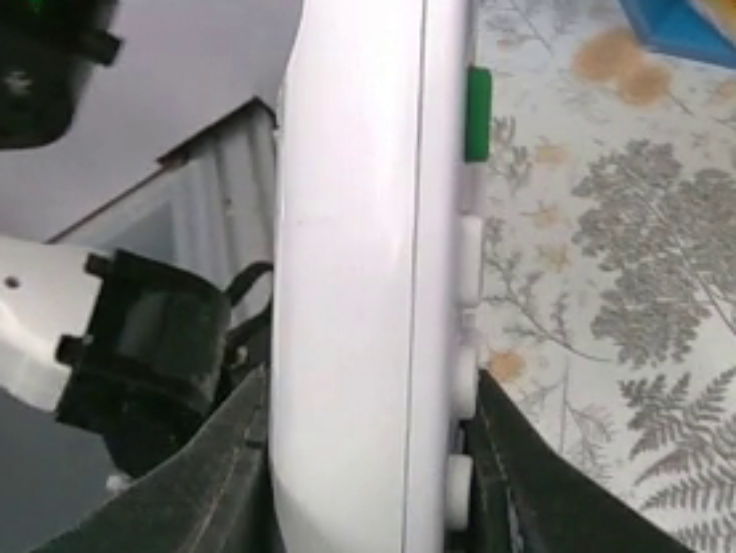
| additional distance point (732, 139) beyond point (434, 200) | 44.0 centimetres |
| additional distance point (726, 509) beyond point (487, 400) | 30.0 centimetres |
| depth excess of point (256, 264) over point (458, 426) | 51.7 centimetres |
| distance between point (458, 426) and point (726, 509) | 35.2 centimetres |
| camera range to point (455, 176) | 9.4 centimetres |
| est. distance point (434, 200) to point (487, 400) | 4.0 centimetres |
